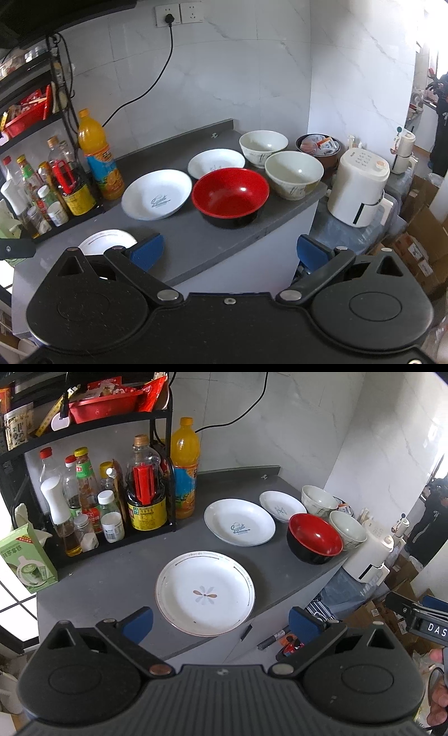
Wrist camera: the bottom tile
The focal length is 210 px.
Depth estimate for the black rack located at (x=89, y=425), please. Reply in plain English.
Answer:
About 10.7 inches from the camera.
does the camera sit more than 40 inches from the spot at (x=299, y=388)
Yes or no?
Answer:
No.
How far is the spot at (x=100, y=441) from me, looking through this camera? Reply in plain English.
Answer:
It's 17.4 inches away.
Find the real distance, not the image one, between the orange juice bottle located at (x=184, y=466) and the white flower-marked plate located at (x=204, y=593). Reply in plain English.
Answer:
They're about 12.0 inches apart.
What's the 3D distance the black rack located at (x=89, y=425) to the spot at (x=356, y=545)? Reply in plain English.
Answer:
About 30.9 inches, straight-line.
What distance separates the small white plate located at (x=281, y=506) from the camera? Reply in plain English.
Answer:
The small white plate located at (x=281, y=506) sits about 28.2 inches away.
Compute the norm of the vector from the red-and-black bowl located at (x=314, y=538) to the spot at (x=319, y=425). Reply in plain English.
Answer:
The distance is about 27.0 inches.
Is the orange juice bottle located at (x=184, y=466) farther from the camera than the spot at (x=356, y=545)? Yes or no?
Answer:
No.
